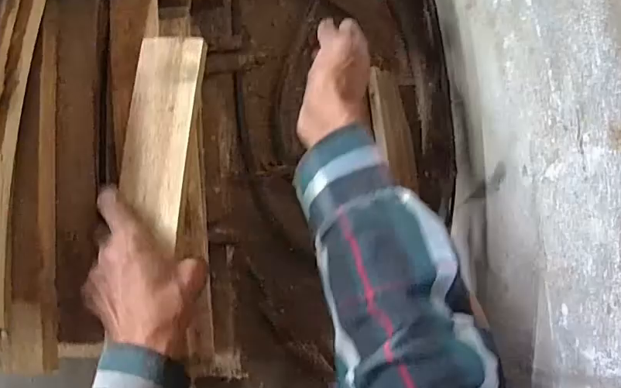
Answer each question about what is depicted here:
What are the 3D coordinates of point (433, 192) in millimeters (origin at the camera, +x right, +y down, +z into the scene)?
(163, -5, 620)

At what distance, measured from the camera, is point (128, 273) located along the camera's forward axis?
330mm

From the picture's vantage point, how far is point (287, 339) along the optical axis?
0.59 m

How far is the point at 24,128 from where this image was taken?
1.202 ft

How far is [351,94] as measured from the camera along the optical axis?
378 mm

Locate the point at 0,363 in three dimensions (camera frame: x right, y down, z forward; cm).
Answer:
(-26.5, 14.0, 32.8)

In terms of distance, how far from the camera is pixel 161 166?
38.0 centimetres

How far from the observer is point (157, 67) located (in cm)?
39.4

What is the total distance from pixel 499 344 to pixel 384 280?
224 millimetres

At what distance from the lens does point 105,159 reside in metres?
0.43

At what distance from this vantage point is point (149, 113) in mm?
388

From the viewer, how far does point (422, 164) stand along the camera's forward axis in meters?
0.63

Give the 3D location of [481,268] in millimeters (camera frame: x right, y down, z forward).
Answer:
(197, 78, 518)
